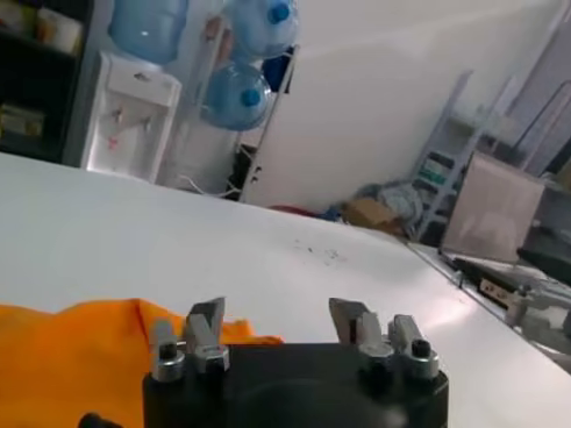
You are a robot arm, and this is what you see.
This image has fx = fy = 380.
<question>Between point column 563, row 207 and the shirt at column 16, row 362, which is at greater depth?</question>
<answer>That's point column 563, row 207.</answer>
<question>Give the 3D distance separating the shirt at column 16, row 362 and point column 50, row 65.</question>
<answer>Just about 1.652 meters.</answer>
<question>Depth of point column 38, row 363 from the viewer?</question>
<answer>The camera is 0.251 meters from point column 38, row 363.</answer>
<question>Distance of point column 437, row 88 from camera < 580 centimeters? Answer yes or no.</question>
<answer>Yes.</answer>
